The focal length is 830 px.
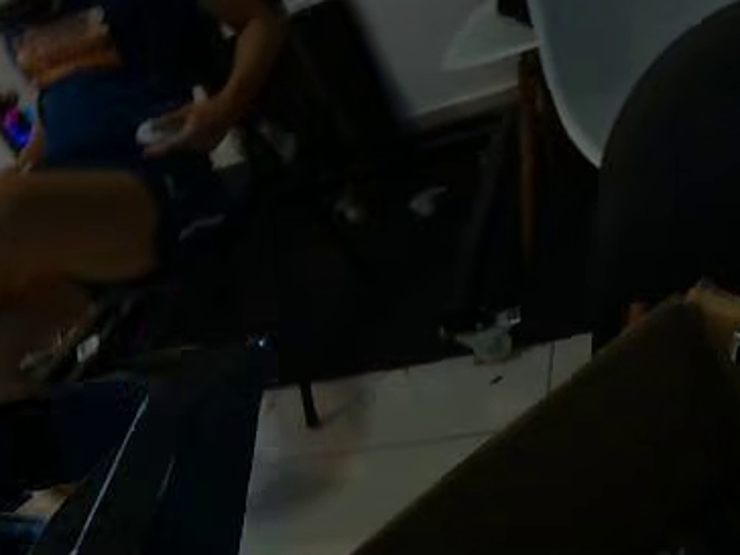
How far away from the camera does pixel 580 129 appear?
1018 mm

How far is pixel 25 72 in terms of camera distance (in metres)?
1.43

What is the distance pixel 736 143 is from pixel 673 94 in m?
0.05

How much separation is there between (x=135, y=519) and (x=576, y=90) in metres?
1.04

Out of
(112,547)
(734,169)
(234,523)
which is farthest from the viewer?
(734,169)

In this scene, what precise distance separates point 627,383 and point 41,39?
3.929 ft

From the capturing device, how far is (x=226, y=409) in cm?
9.4

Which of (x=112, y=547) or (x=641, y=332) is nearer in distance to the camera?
(x=112, y=547)

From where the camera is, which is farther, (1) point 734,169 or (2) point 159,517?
(1) point 734,169

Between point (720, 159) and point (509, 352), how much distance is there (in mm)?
959

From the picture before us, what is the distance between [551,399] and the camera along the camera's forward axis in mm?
464

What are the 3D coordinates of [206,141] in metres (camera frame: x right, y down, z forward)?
(-0.262, -0.220, 1.354)

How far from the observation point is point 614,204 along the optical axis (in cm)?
51.7

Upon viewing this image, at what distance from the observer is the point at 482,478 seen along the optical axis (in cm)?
45.5

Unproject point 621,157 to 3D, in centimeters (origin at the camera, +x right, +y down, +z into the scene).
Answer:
(15.7, -7.5, 50.8)

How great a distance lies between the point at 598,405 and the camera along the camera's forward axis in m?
0.48

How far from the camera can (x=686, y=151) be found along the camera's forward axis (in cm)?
47.5

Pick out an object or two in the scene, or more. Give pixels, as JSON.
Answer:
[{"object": "seated person", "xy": [76, 129]}]
